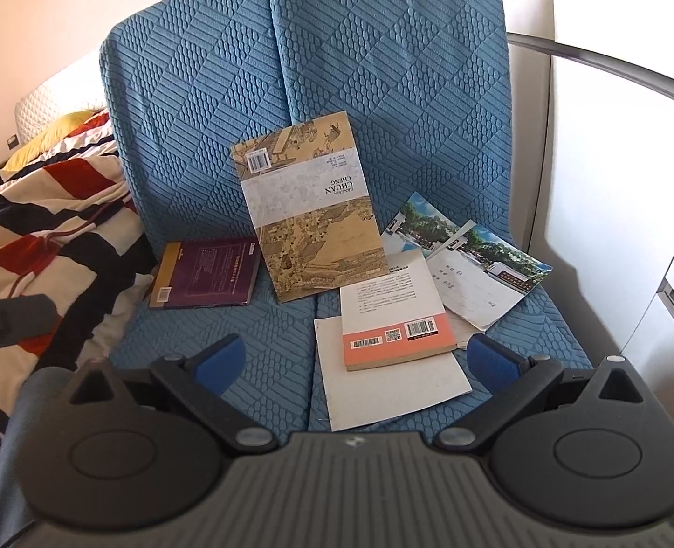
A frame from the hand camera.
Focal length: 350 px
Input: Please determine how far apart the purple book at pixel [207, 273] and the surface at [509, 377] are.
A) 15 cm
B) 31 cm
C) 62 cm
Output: C
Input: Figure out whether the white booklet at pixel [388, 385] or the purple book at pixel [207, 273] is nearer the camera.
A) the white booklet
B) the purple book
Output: A
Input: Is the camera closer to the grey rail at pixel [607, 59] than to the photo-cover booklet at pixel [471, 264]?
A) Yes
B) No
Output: A
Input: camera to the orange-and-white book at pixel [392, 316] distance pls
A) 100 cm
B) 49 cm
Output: B
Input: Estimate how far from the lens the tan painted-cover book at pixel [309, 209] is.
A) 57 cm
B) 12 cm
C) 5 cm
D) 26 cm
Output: A
